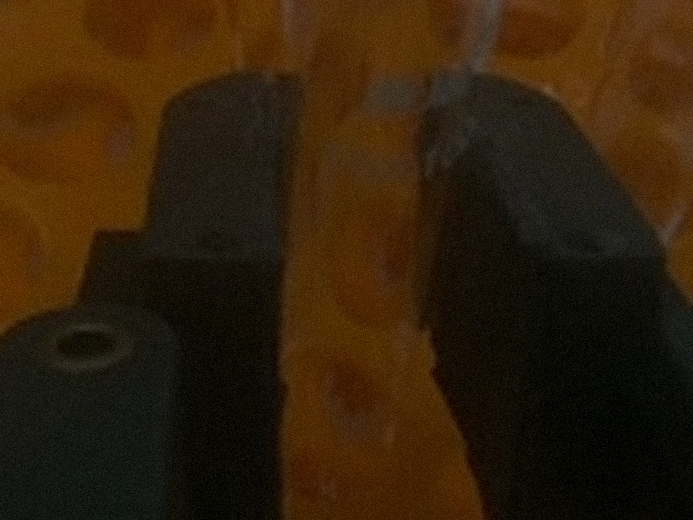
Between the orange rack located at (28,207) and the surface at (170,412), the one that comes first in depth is the surface at (170,412).
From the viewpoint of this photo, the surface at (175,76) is 15 centimeters away.
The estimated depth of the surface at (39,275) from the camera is 13 centimeters.
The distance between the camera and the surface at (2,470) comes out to 6 centimeters.
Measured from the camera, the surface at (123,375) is 7 centimeters away.
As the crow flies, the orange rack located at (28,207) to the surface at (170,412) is 7 centimeters.
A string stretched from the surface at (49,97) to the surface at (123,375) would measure 8 centimeters.
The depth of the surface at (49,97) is 14 centimeters.
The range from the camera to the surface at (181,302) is 8 centimeters.
